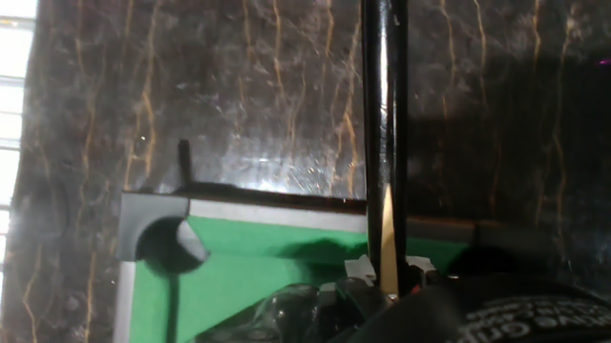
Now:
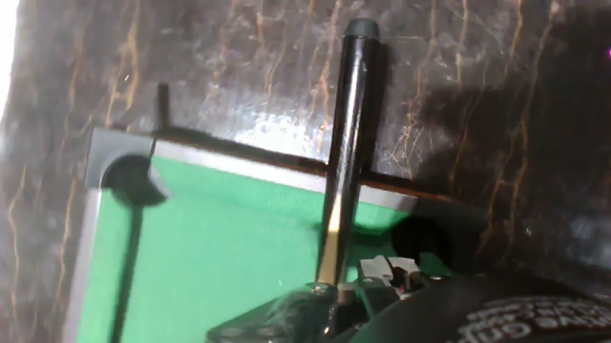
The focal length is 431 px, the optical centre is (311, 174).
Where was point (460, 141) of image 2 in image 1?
[496, 162]
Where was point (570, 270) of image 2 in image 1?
out of view
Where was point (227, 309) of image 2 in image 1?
out of view
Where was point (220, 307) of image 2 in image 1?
out of view
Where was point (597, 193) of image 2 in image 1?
out of view
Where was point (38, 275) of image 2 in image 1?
out of view
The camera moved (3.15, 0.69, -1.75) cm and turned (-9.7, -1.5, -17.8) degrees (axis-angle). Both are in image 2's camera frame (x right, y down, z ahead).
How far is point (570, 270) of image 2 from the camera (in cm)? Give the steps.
Match in image 1: out of view, so can't triangulate
Estimated depth ≈ 32.5 cm
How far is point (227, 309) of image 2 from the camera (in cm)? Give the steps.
Match in image 1: out of view, so can't triangulate
Estimated depth ≈ 28.3 cm
